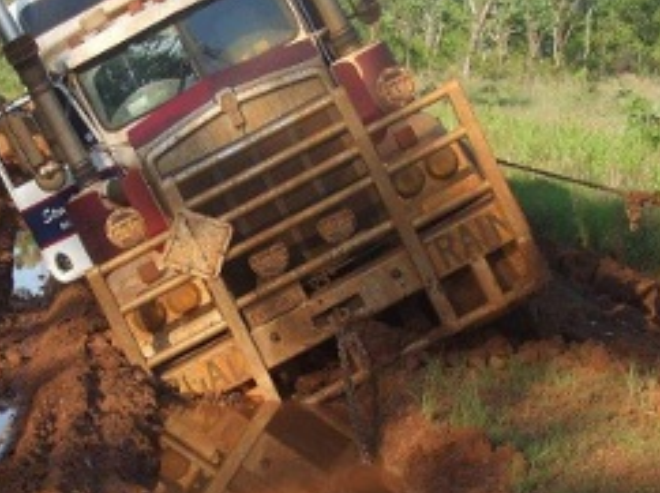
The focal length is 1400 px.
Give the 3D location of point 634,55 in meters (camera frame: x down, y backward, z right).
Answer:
(-6.03, -45.24, 9.55)

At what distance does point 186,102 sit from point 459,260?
6.79ft

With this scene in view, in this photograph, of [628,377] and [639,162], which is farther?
[639,162]

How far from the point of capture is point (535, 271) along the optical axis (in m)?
8.34

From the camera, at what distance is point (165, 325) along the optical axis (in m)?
8.68

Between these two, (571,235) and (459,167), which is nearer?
(459,167)

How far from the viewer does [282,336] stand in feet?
27.8

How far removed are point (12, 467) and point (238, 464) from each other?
1.28 metres

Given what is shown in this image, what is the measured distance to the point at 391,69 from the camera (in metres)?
8.63

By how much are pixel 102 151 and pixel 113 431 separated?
78.7 inches

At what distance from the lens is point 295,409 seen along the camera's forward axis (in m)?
8.72

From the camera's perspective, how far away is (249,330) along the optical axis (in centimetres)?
849

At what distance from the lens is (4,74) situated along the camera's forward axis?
44.6 metres

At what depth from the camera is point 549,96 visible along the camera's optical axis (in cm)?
3293

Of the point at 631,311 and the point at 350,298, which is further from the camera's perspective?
the point at 631,311

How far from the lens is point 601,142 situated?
51.1 feet

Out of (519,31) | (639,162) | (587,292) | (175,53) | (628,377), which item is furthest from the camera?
(519,31)

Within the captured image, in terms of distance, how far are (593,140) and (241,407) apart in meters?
8.07

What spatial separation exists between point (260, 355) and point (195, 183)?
113 centimetres

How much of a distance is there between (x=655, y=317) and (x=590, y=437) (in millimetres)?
3548

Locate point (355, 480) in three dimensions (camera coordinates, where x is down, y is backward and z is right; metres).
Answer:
(1.26, -7.58, 0.14)

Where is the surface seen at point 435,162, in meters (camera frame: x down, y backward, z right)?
(-0.50, -8.39, 0.62)

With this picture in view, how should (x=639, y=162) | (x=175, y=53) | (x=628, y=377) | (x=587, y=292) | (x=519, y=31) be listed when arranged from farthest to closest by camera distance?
(x=519, y=31)
(x=639, y=162)
(x=587, y=292)
(x=175, y=53)
(x=628, y=377)
